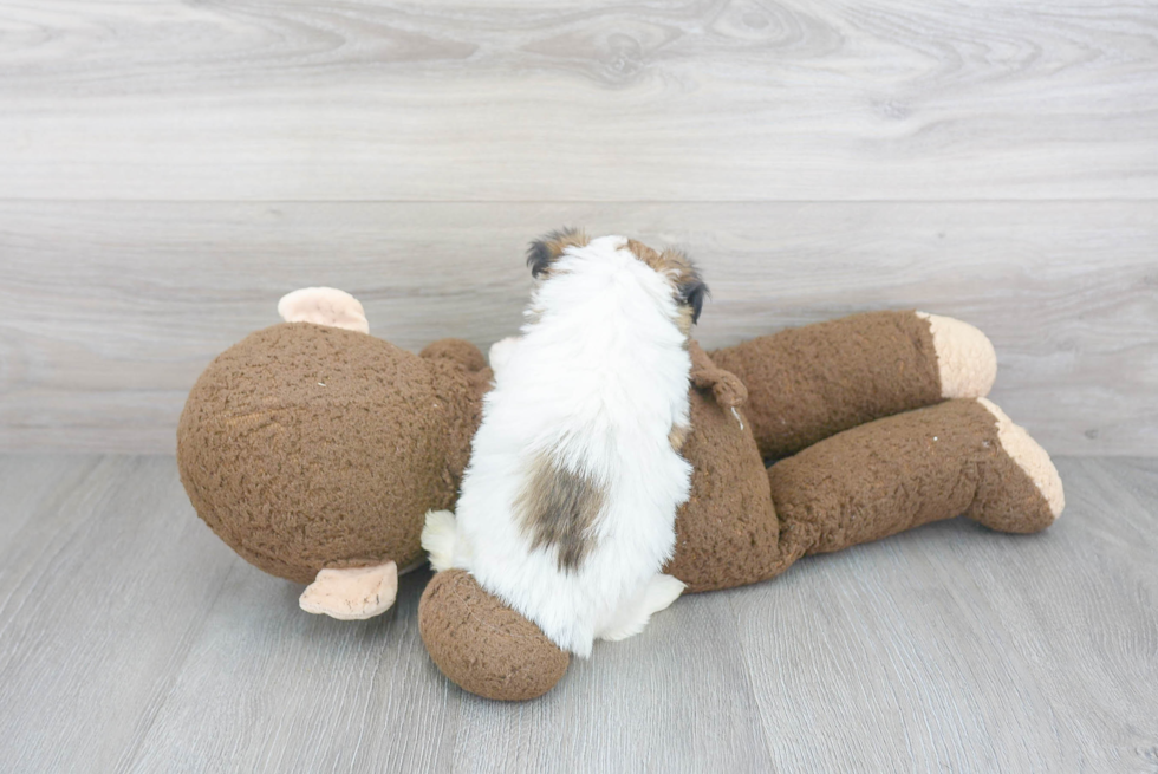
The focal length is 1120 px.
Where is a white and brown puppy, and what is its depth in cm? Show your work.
Location: (583, 443)
Opposite edges: (547, 635), (622, 238)
Span in the image = √((622 − 547)² + (635 − 238)²) = 404 px
Real span ≈ 23.4 cm
Distance from the camera = focal length × real span / span in the image = 1120 × 23.4 / 404 = 64.9 cm
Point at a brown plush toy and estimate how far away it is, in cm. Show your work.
Location: (404, 437)
Opposite edges: (184, 480), (1035, 444)
Span in the image = √((1035 − 184)² + (480 − 444)²) = 852 px
Real span ≈ 54.5 cm
Distance from the camera = focal length × real span / span in the image = 1120 × 54.5 / 852 = 71.6 cm
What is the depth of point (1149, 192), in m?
0.82
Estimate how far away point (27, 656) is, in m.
0.69
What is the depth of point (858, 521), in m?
0.75
